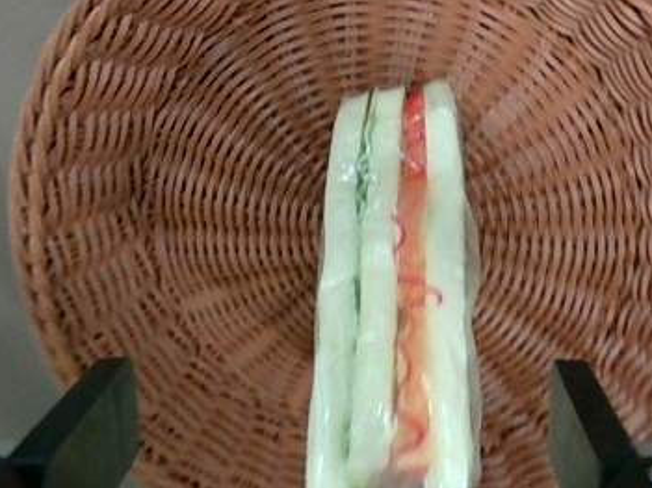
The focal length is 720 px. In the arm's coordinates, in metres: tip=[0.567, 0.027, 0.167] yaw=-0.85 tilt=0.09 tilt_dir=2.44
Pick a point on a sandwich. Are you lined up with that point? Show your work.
Sandwich: at (394, 299)
Spot straight below the gripper: (387, 252)
Offset right in the picture ≈ 0.003 m
Offset up in the picture ≈ -0.013 m
Picture right, in the arm's axes = (cos(yaw), sin(yaw)) = (cos(-0.85), sin(-0.85)) = (0.660, -0.751)
Picture up, in the arm's axes = (-sin(yaw), cos(yaw)) = (0.751, 0.660)
Move = offset right × picture right + offset up × picture up = 0.003 × (0.660, -0.751) + (-0.013) × (0.751, 0.660) = (-0.008, -0.011) m
New position = tip + move = (0.567, 0.027) + (-0.008, -0.011) = (0.559, 0.016) m
Distance to move = √((-0.008)² + (-0.011)²) = 0.014 m
Lined up (within 0.02 m)? 0.014 < 0.02, so yes
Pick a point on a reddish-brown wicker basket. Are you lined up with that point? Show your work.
Reddish-brown wicker basket: at (175, 153)
Spot straight below the gripper: (387, 252)
Offset right in the picture ≈ -0.103 m
Offset up in the picture ≈ 0.020 m
Picture right, in the arm's axes = (cos(yaw), sin(yaw)) = (cos(-0.85), sin(-0.85)) = (0.660, -0.751)
Picture up, in the arm's axes = (-sin(yaw), cos(yaw)) = (0.751, 0.660)
Move = offset right × picture right + offset up × picture up = -0.103 × (0.660, -0.751) + 0.020 × (0.751, 0.660) = (-0.053, 0.091) m
New position = tip + move = (0.567, 0.027) + (-0.053, 0.091) = (0.514, 0.118) m
Distance to move = √((-0.053)² + 0.091²) = 0.105 m
Lined up (within 0.02 m)? 0.105 ≥ 0.02, so no
